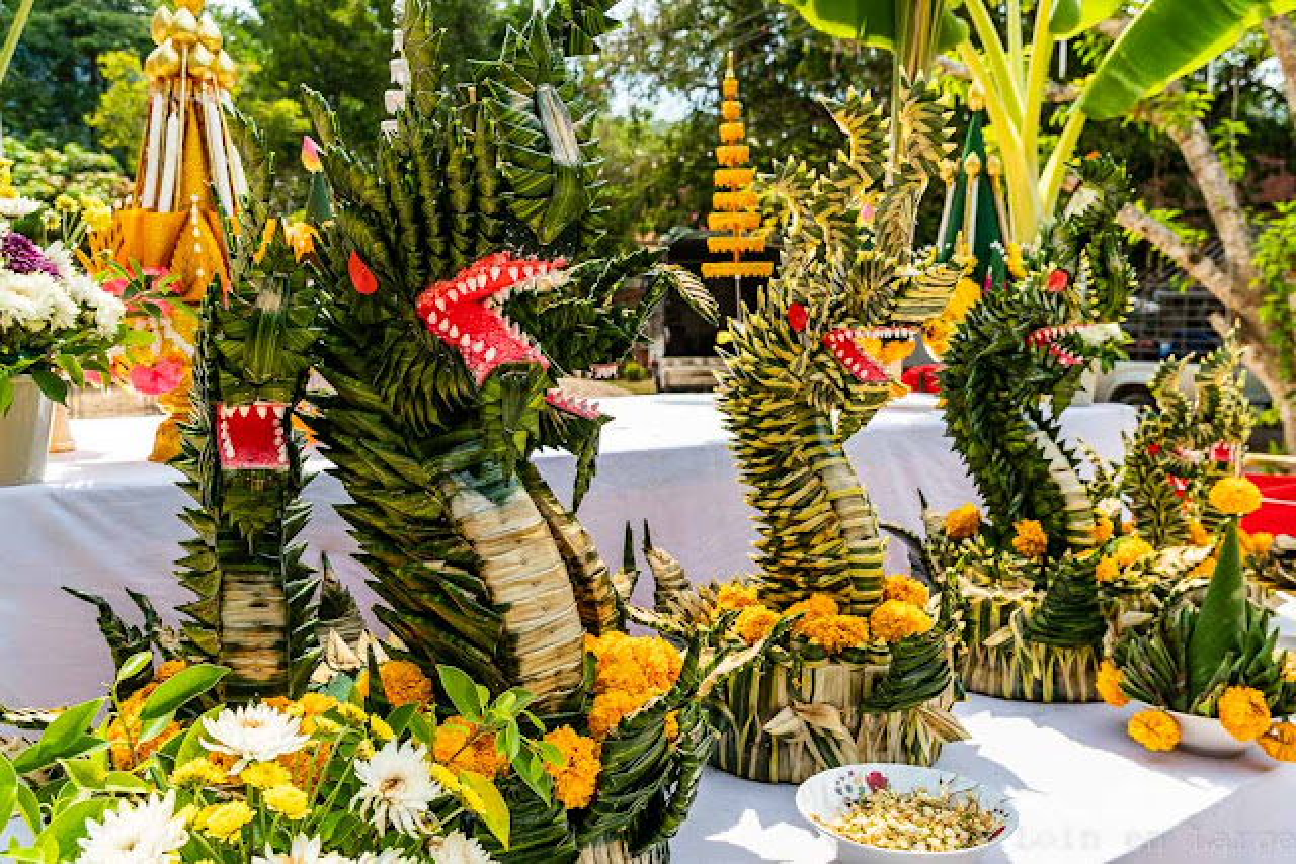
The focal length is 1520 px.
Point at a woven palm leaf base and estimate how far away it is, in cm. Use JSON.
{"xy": [819, 721], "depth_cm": 133.0}
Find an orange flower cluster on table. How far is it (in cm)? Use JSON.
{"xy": [831, 618], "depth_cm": 134.6}
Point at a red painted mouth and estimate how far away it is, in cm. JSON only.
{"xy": [482, 318], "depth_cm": 104.7}
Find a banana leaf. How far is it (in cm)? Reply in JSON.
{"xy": [1220, 618], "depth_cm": 142.4}
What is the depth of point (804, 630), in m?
1.35
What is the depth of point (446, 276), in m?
1.05
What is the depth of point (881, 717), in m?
1.35
